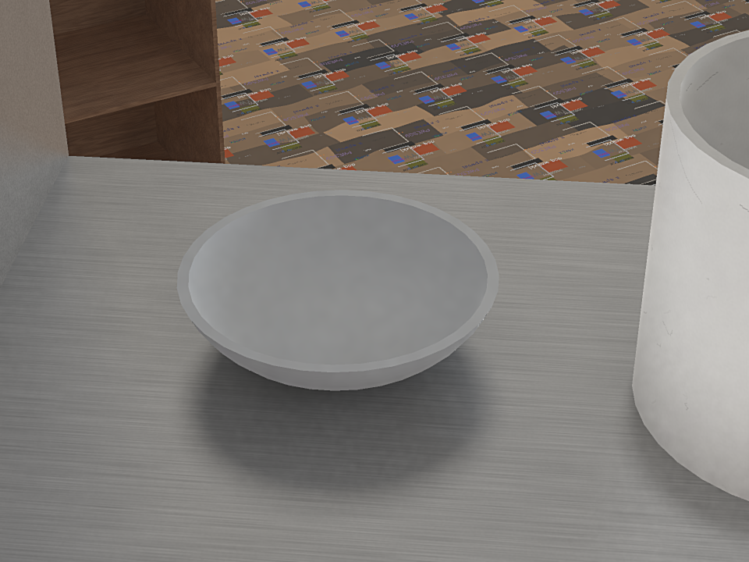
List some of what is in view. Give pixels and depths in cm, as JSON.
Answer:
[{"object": "bowl", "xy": [338, 287], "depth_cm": 43.8}]

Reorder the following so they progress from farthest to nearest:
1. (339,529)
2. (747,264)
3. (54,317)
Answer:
(54,317) > (339,529) > (747,264)

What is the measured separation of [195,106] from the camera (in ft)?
7.032

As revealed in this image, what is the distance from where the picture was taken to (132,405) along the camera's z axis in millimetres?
402

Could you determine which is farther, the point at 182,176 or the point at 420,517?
the point at 182,176

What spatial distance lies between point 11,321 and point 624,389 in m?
0.167

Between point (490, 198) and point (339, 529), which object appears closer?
point (339, 529)

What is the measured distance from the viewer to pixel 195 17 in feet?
6.717

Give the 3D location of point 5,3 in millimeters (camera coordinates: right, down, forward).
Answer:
(-102, -77, 436)

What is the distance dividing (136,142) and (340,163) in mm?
482

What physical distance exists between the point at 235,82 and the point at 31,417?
2.587 m

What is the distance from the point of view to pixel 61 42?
2.143m

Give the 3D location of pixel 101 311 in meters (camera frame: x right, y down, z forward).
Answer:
(-0.076, 0.009, 0.435)

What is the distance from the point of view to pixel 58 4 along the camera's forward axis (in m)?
2.143

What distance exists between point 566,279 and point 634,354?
0.125ft

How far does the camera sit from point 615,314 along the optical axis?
434mm

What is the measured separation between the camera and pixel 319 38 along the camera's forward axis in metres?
3.100

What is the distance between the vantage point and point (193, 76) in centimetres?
206.2
